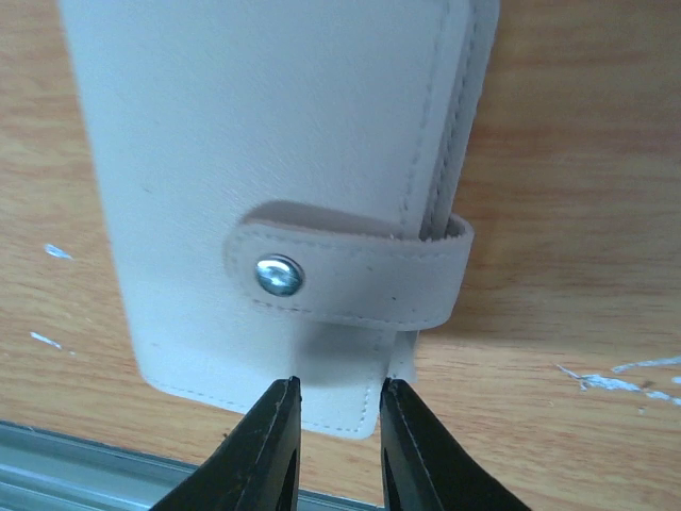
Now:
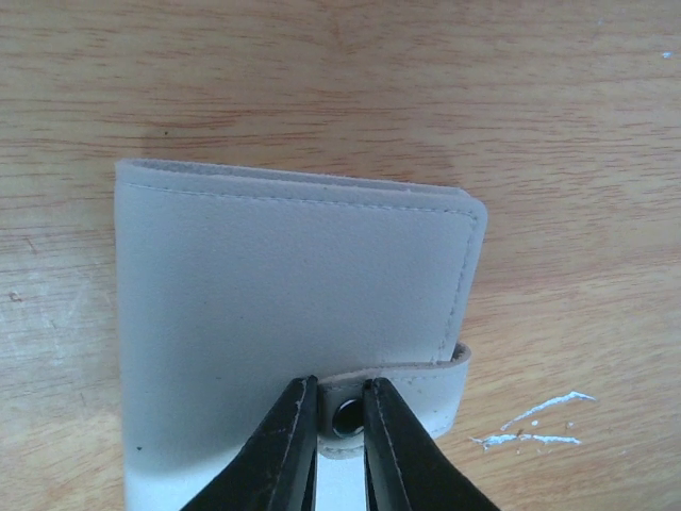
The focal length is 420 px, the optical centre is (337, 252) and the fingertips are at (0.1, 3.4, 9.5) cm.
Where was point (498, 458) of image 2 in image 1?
[604, 408]
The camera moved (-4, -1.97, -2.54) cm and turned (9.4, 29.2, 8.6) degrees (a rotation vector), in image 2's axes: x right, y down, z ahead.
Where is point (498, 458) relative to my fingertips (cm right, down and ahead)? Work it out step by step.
In image 1: (604, 408)
Lens distortion: small
Corrected for the turn = (604, 408) rotated by (-9.4, -29.2, -8.6) degrees = (391, 434)
Shift in x = 391 - 498 = -107 px
Pixels from centre = 391 - 337 = 54 px
Depth = (focal length * move right - pixels from centre * move ahead) / shift = (420 * (-4) - 54 * (-2.54)) / (-107) = (-1680 - (-137.16)) / (-107) = -1542.84 / (-107) = 14.4 cm
Right of the camera = (x - centre x) * depth / focal length = (498 - 337) * 14.4 / 420 = 5.5 cm
Down from the camera = (y - centre y) * depth / focal length = (458 - 252) * 14.4 / 420 = 7.1 cm
Offset = (right, down, depth) - fingertips = (5.5, 7.1, 14.4) - (0.1, 3.4, 9.5) = (5.4, 3.7, 4.9) cm
Is that point where the fingertips would close? no
